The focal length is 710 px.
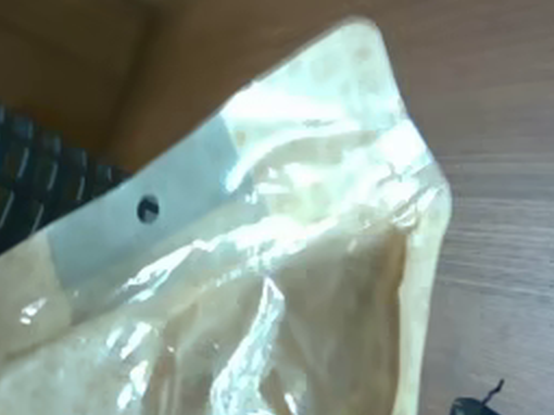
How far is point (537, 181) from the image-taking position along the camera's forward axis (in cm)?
35.8

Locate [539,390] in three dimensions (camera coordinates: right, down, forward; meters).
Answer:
(0.111, 0.078, 0.321)

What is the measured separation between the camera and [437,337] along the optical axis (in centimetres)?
37.4

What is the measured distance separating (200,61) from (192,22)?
0.091 metres

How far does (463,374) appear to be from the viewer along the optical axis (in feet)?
1.164

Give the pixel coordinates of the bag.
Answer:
(203, 348)

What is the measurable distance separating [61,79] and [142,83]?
0.355 feet

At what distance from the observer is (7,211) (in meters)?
0.446

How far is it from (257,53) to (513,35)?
290 millimetres

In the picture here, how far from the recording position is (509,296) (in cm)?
35.0

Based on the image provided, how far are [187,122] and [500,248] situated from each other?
0.424 m

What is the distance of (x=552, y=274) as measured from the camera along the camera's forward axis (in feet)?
1.098

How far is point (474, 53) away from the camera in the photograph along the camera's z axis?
42.5 centimetres

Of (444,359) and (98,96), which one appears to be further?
(98,96)

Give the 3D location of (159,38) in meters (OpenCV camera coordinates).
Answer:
(-0.152, -0.218, 0.886)

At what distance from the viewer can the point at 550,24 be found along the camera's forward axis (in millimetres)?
386
